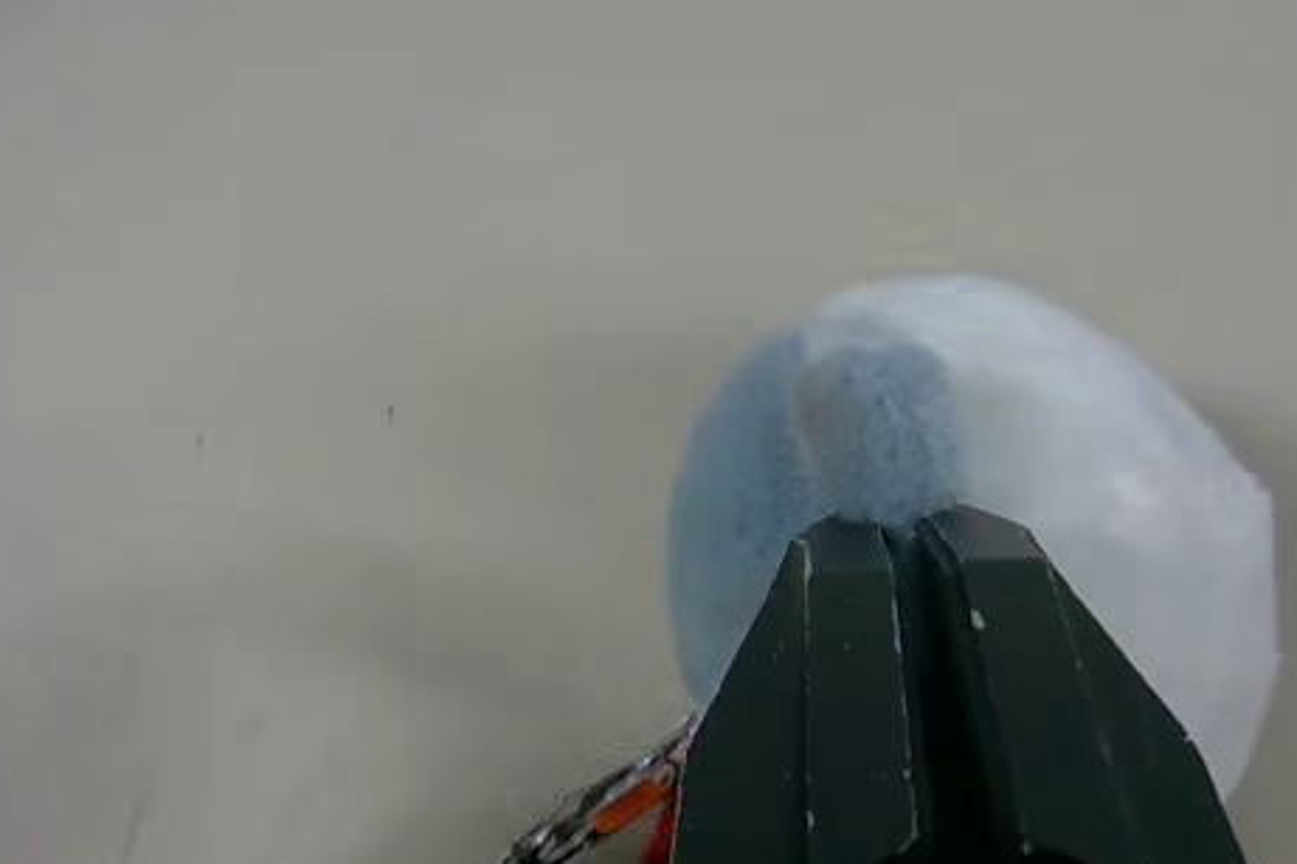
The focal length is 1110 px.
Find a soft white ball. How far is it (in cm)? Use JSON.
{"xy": [924, 398], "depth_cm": 10.3}
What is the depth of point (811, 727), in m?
0.067
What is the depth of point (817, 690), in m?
0.069
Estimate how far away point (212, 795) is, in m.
0.212
